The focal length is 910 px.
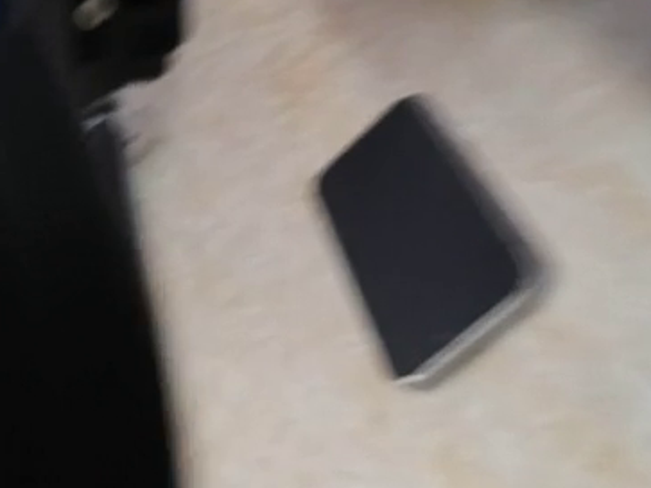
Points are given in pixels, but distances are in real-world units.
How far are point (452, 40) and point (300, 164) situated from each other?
0.336 ft

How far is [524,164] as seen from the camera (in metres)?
0.370

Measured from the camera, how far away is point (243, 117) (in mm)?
549

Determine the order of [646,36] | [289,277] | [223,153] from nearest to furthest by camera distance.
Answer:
1. [646,36]
2. [289,277]
3. [223,153]

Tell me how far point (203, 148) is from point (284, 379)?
0.679 feet

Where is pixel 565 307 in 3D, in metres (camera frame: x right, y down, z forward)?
(0.085, 0.022, 0.322)

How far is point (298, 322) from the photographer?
1.373 feet

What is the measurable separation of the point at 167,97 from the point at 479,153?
31.4 cm

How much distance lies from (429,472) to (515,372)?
0.156ft

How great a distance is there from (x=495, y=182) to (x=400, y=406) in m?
0.100

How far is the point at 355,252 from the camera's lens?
402 millimetres

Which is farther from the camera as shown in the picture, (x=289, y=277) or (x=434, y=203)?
(x=289, y=277)

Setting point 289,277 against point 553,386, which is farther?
point 289,277

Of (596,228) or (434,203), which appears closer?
(596,228)

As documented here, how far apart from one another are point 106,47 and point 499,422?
7.53 inches

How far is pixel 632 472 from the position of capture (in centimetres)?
27.3

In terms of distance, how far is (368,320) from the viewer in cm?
37.5

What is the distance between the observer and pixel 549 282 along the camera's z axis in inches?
13.06

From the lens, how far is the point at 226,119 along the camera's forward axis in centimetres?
56.2

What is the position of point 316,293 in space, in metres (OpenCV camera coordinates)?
(-0.004, 0.023, 0.419)

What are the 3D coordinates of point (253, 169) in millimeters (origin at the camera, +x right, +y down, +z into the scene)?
(-40, -42, 512)

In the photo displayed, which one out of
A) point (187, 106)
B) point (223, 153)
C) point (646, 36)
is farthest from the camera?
point (187, 106)

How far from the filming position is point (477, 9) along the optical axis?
0.441 meters
